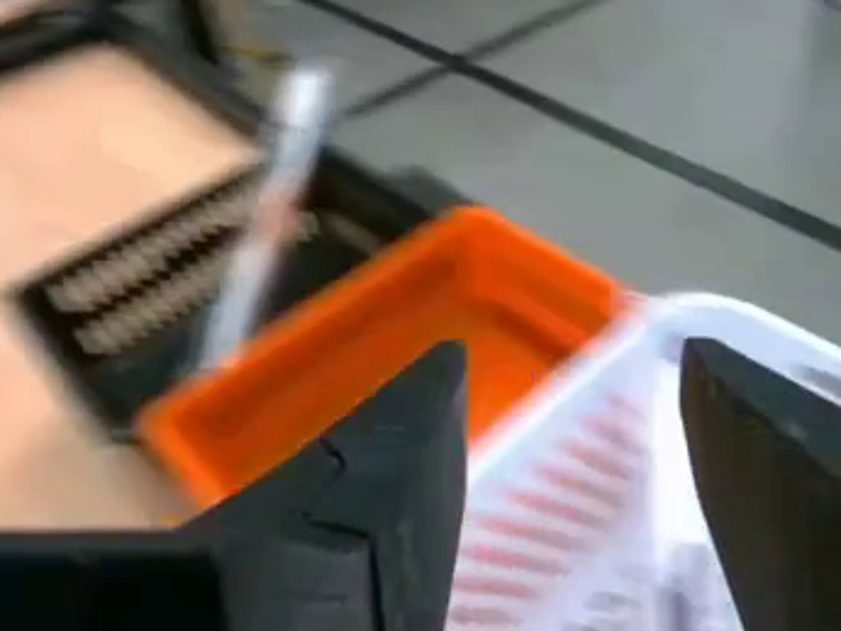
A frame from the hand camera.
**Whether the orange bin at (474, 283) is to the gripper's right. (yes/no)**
No.

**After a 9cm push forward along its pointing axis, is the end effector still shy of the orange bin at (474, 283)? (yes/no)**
Yes.

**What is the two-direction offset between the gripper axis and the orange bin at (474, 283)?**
2.0cm to the left, 8.3cm down.

